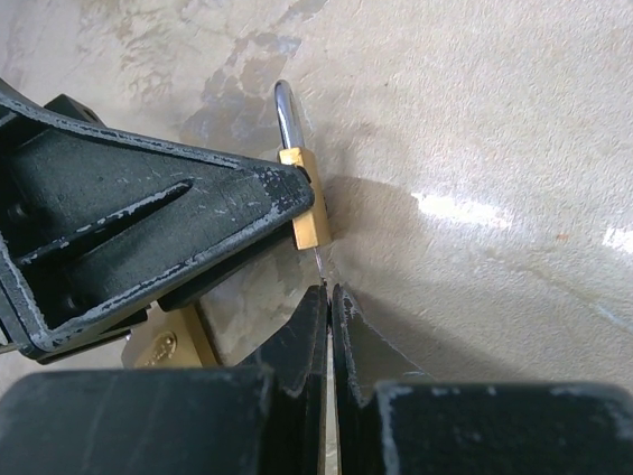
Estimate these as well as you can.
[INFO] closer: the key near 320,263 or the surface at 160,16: The key near 320,263.
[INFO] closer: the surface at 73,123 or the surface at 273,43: The surface at 73,123.
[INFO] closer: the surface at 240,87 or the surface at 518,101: The surface at 518,101.
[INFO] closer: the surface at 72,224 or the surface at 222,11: The surface at 72,224.
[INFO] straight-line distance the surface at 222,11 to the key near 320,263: 0.158 m.
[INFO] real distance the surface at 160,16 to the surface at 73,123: 0.190 m.
